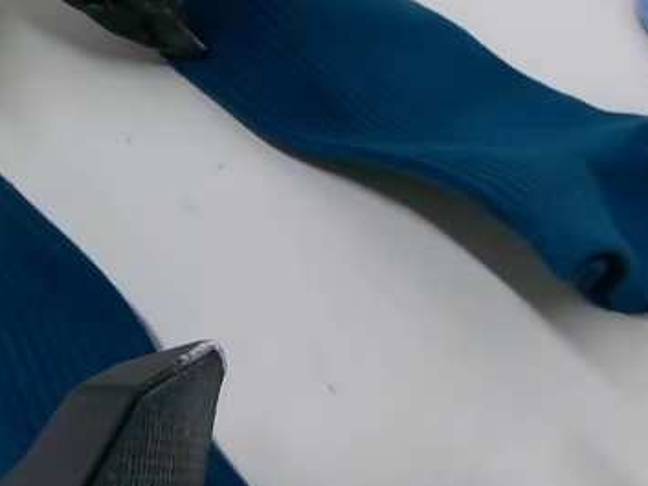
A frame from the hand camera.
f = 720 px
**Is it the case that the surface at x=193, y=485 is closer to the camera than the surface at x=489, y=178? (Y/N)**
Y

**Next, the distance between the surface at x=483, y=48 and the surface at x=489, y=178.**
Approximately 65 mm

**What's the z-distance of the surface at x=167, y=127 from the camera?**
Approximately 224 mm

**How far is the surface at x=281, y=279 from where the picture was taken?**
Approximately 190 mm

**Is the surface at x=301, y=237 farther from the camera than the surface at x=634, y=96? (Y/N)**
N

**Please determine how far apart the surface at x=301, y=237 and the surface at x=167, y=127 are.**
Approximately 58 mm

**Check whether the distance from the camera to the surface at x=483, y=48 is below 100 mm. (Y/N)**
N

